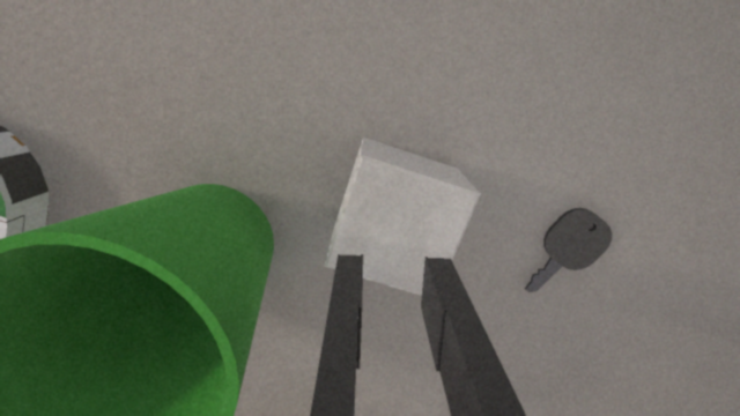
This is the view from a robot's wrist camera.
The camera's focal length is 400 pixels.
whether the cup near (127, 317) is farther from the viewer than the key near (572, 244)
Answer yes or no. No
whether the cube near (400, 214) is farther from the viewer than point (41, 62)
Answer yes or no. No
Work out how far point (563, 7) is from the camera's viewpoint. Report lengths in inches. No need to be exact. 6 in
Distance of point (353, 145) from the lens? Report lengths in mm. 175 mm
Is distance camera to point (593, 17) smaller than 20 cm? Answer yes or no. Yes
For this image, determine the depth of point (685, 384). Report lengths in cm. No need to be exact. 21 cm
